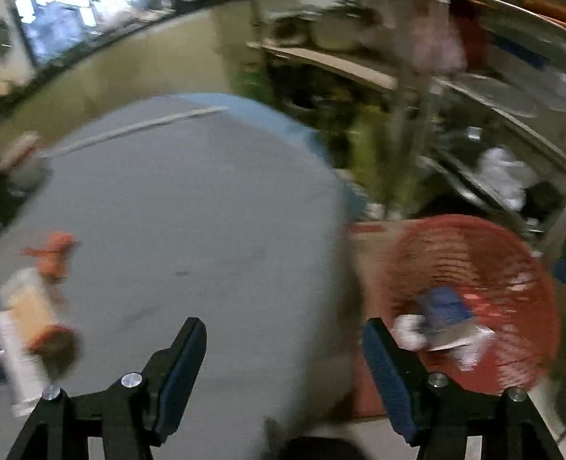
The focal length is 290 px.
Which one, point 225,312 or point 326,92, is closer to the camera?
point 225,312

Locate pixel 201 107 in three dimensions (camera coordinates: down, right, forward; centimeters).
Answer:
(-23.7, -15.5, 50.8)

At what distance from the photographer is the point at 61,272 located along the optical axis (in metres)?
0.291

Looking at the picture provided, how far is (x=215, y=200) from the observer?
328mm

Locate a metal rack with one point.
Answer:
(496, 122)

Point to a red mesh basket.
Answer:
[515, 264]

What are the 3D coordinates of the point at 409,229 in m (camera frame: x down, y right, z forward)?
(-0.002, 0.149, 0.321)

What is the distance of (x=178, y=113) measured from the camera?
1.697 ft

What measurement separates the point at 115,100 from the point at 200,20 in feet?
2.013

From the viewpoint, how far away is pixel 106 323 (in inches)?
9.50

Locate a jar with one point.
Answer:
[24, 159]

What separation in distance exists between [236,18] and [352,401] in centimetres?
169.7

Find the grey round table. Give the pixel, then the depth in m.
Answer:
(187,216), 0.318 m

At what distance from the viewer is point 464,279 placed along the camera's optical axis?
37.3cm

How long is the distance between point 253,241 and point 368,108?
23.76 inches

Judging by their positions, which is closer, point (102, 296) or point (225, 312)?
point (225, 312)

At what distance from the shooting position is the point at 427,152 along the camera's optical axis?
1.839ft

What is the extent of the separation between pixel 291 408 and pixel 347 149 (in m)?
0.830

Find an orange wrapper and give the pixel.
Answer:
(52, 254)

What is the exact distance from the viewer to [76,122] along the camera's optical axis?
1.203 m

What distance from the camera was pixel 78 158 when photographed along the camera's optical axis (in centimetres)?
49.4

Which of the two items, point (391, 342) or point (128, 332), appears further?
point (128, 332)
